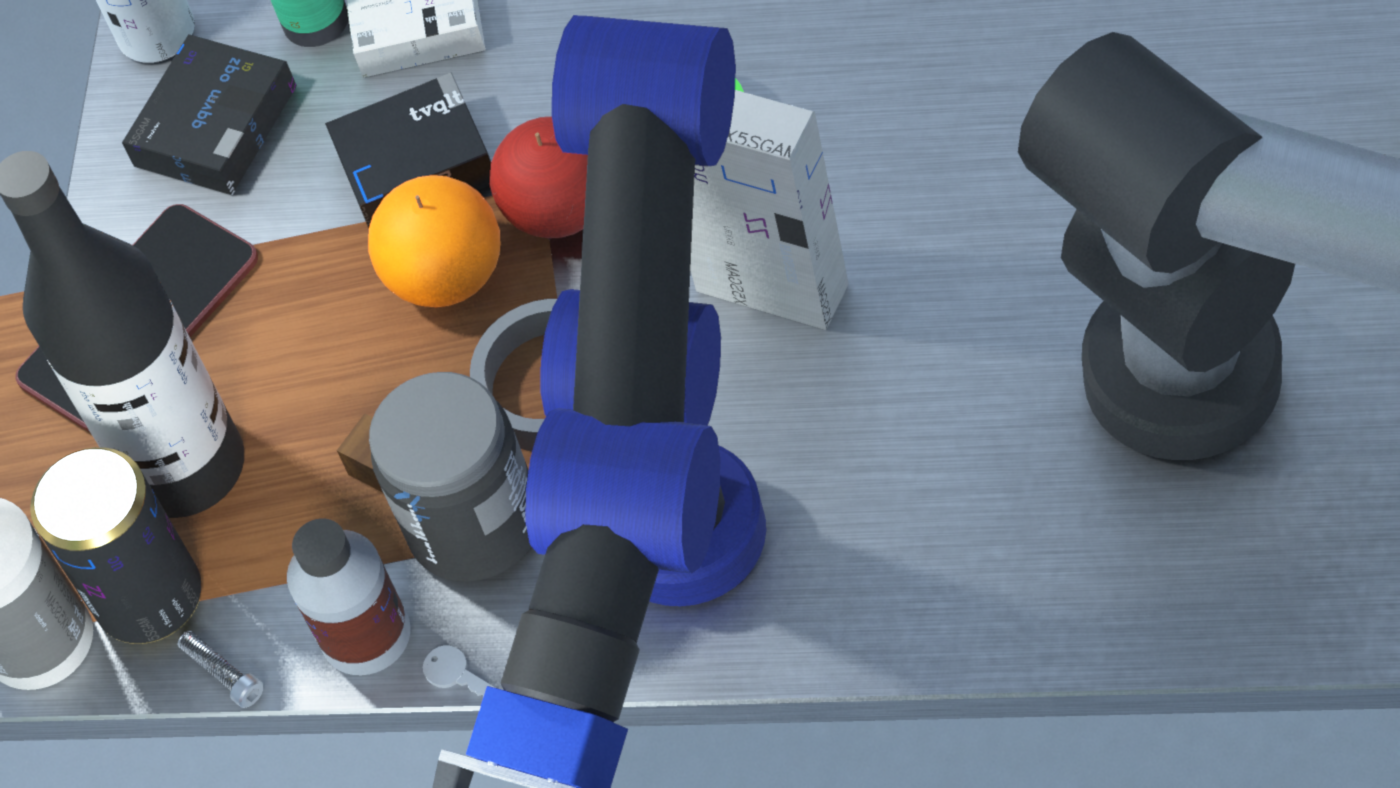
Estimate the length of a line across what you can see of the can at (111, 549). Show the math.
True size ≈ 6.4 cm
Edge pixels: (69, 577), (165, 514)
Apparent size = √((165 - 69)² + (577 - 514)²) = 115 px
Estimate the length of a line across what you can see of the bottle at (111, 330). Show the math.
True size ≈ 7.5 cm
Edge pixels: (51, 366), (168, 297)
Apparent size = √((168 - 51)² + (366 - 297)²) = 136 px
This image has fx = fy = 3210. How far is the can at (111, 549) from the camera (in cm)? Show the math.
Depth = focal length · true size / apparent size = 3210 · 6.4 / 115 = 178.6 cm
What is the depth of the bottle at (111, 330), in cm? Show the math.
Depth = focal length · true size / apparent size = 3210 · 7.5 / 136 = 177.0 cm
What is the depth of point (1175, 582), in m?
1.796
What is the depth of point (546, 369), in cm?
167.6
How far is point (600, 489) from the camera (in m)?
1.545
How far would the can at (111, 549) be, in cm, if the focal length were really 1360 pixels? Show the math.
Depth = focal length · true size / apparent size = 1360 · 6.4 / 115 = 75.7 cm
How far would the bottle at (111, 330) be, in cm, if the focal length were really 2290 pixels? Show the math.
Depth = focal length · true size / apparent size = 2290 · 7.5 / 136 = 126.3 cm
